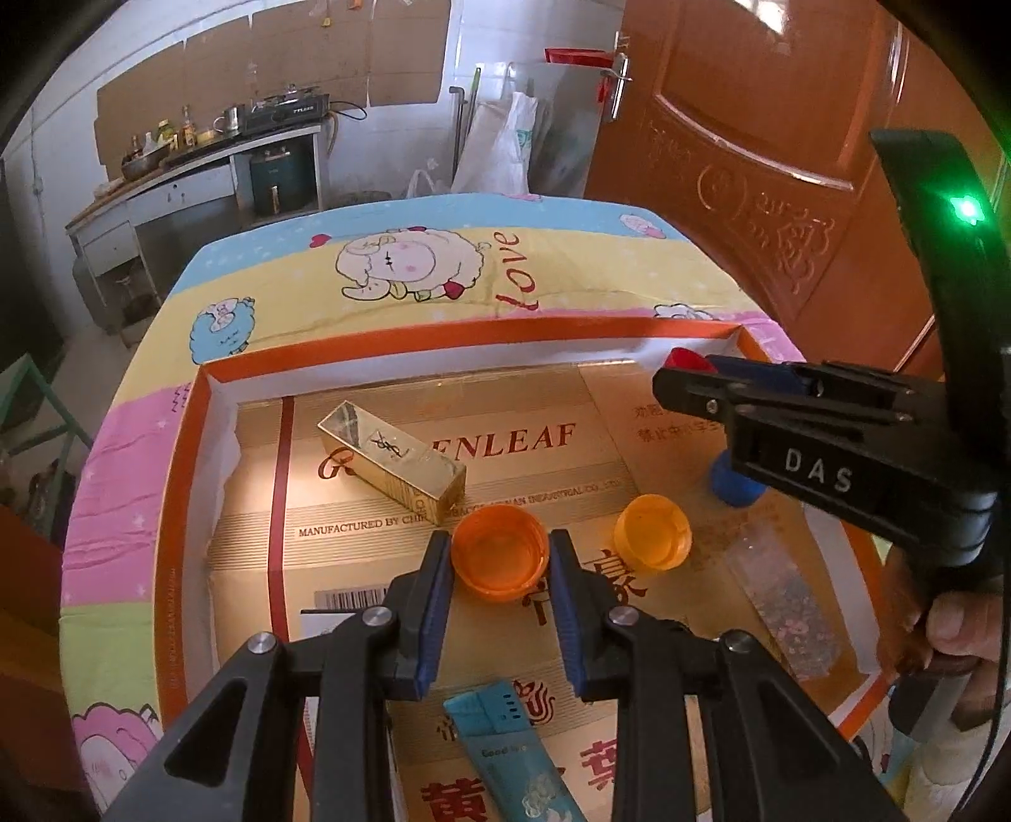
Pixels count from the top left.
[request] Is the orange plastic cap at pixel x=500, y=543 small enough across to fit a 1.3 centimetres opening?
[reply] No.
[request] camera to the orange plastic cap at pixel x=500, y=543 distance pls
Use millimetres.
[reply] 116
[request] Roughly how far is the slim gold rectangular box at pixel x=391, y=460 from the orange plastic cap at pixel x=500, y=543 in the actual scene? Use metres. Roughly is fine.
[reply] 0.05
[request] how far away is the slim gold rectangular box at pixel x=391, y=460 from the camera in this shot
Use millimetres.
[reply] 134
